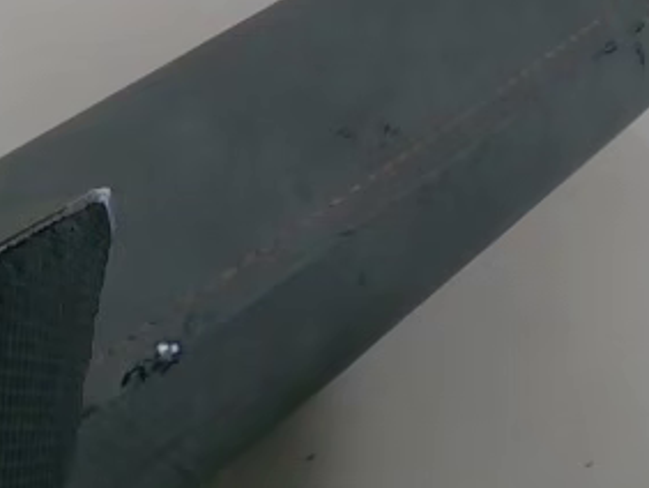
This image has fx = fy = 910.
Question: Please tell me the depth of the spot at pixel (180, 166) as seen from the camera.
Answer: 124 mm

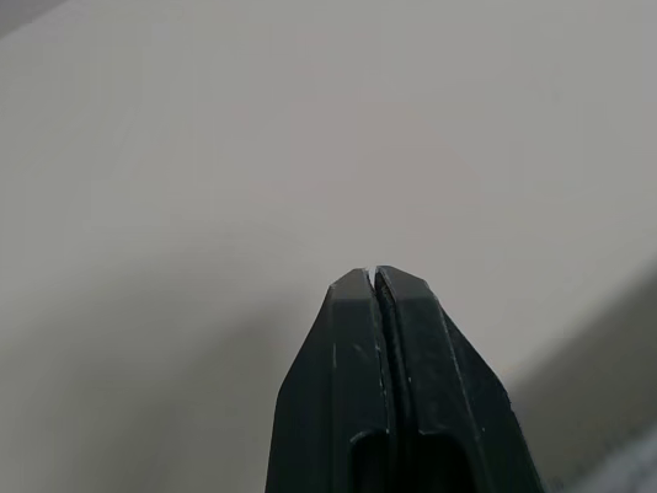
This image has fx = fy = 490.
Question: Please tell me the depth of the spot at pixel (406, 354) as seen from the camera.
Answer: 65 mm

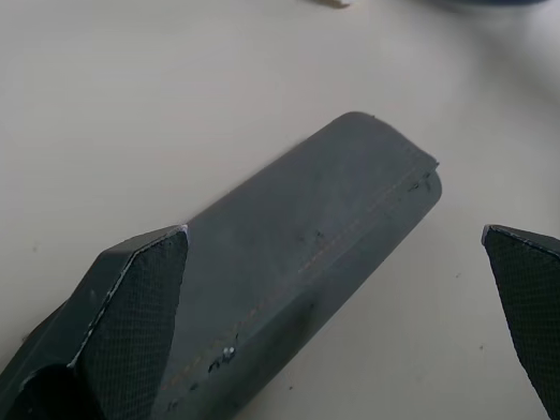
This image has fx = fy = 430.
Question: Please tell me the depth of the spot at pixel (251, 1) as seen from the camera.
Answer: 259 mm

